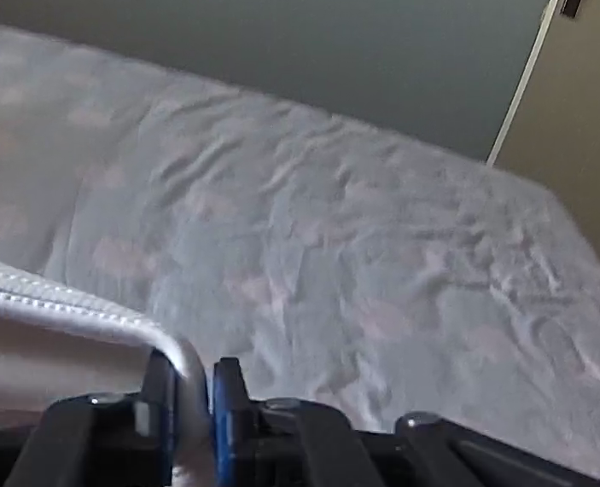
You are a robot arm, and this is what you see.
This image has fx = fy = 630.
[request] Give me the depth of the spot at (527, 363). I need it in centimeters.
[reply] roughly 76.3 centimeters
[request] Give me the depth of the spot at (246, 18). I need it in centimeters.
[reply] roughly 192.7 centimeters
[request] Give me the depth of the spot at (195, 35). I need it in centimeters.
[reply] roughly 194.6 centimeters
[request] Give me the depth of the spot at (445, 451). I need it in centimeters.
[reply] roughly 8.4 centimeters
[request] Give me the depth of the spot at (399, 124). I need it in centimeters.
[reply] roughly 209.1 centimeters
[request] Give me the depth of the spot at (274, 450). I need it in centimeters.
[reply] roughly 9.2 centimeters
